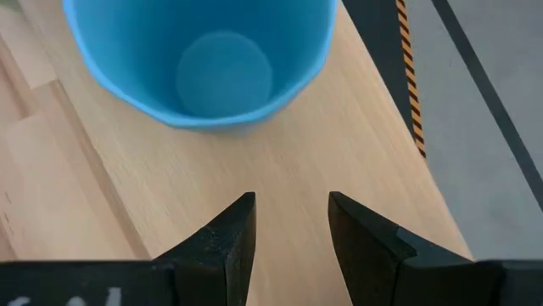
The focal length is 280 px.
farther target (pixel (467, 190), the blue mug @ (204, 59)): pixel (467, 190)
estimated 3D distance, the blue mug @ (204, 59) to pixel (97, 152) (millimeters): 92
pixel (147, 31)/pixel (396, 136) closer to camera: pixel (147, 31)
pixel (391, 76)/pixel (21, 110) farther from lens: pixel (391, 76)
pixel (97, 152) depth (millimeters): 177
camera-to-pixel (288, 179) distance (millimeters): 187
